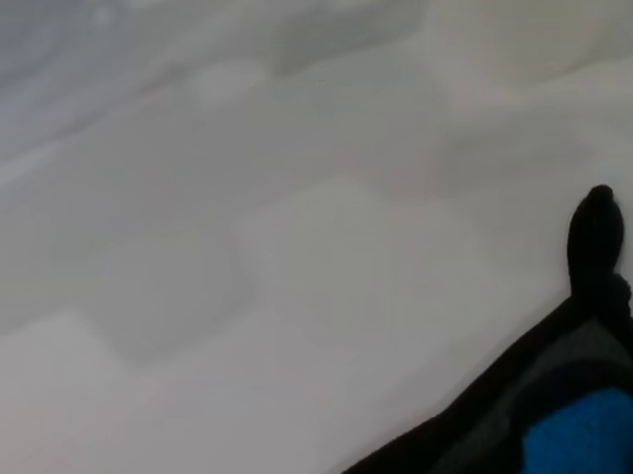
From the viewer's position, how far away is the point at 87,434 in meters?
0.25

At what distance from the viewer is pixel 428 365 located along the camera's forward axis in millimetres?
222

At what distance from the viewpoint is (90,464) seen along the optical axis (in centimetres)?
24.1

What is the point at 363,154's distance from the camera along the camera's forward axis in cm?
26.8

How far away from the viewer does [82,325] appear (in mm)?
268

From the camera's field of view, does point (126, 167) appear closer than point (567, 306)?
No

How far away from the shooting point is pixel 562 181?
0.24 m

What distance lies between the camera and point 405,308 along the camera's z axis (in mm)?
234

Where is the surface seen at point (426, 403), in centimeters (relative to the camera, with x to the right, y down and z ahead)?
(3.0, 4.6, 21.7)

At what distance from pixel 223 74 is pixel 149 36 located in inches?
1.84

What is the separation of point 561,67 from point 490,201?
5.5cm

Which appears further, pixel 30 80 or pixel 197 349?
pixel 30 80

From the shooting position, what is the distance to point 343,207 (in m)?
0.26

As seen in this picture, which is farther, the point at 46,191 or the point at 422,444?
the point at 46,191

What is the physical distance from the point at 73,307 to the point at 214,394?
6.6 cm

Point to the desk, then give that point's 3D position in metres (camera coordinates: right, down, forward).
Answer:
(165,367), at (-0.047, 0.041, 0.250)

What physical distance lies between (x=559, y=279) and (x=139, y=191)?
154mm

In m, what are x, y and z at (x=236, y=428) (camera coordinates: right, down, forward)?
(-0.023, 0.056, 0.232)

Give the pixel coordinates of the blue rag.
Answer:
(594, 455)
